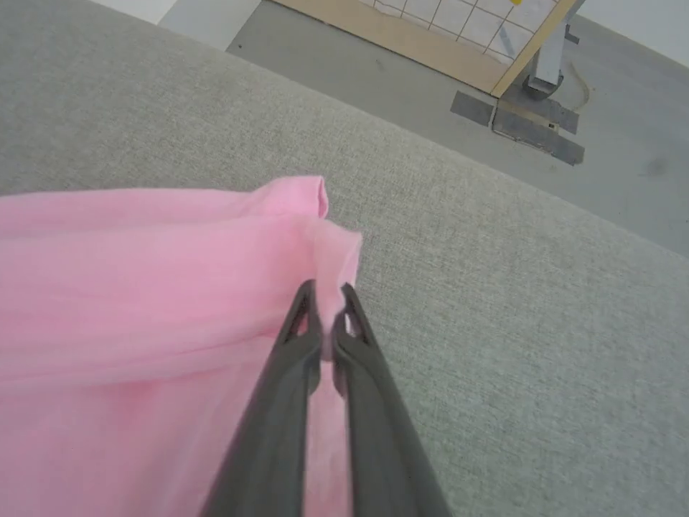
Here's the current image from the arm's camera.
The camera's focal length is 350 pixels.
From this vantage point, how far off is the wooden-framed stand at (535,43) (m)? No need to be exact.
0.54

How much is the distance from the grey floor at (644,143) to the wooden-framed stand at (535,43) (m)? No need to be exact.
0.35

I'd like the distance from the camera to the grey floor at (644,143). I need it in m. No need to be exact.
0.71

